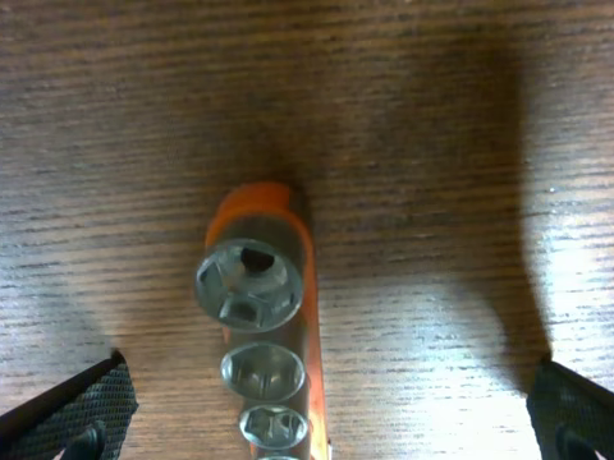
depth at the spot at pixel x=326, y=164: 7 cm.
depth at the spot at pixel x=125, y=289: 9 cm.
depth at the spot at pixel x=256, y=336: 6 cm.
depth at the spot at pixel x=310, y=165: 7 cm.
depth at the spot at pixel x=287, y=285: 6 cm.
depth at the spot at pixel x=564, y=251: 8 cm.
